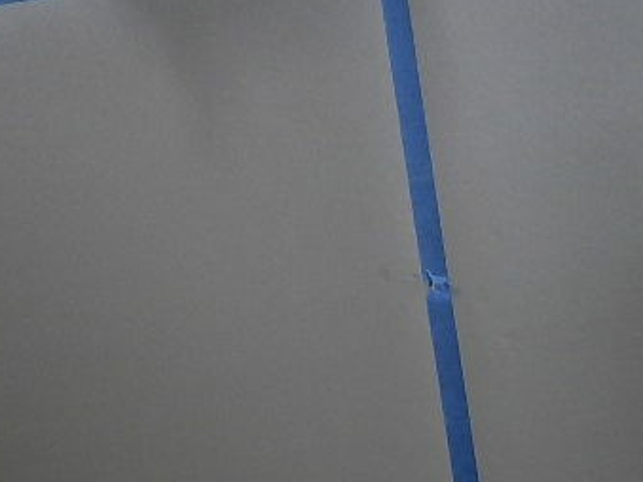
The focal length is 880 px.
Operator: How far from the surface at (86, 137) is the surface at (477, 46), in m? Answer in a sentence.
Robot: The 3D distance between the surface at (477, 46) and the surface at (86, 137) comes to 0.151 metres.
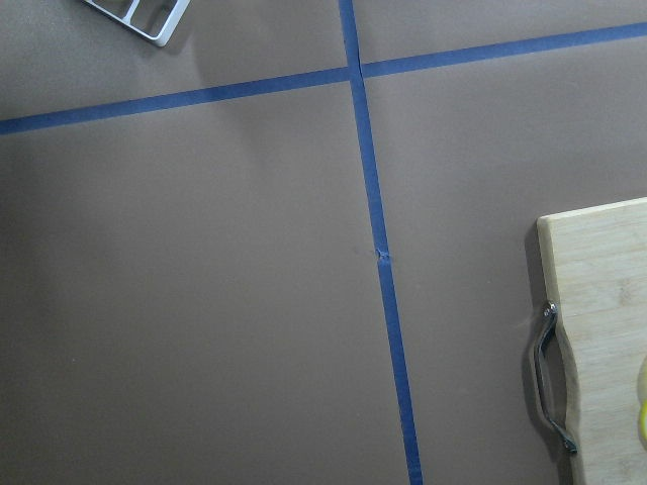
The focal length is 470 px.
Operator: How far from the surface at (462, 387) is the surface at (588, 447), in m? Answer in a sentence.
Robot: The 3D distance between the surface at (588, 447) and the surface at (462, 387) comes to 0.101 metres.
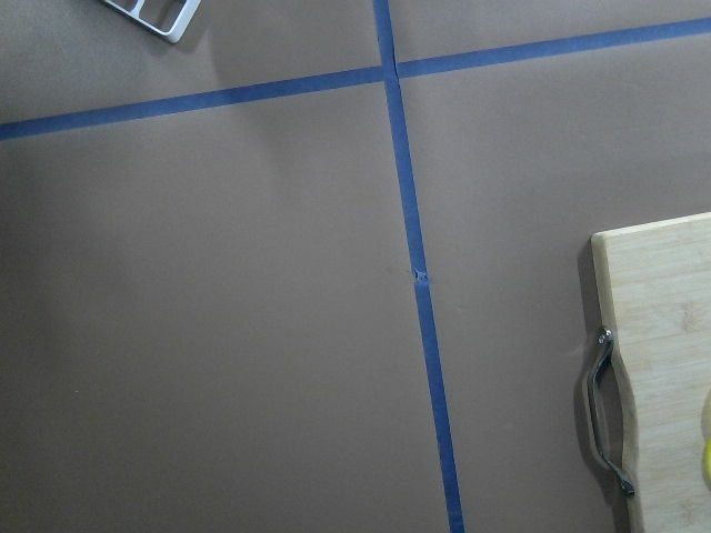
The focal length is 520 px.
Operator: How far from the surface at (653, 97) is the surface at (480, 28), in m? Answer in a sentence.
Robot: The 3D distance between the surface at (480, 28) and the surface at (653, 97) comes to 0.123 metres.
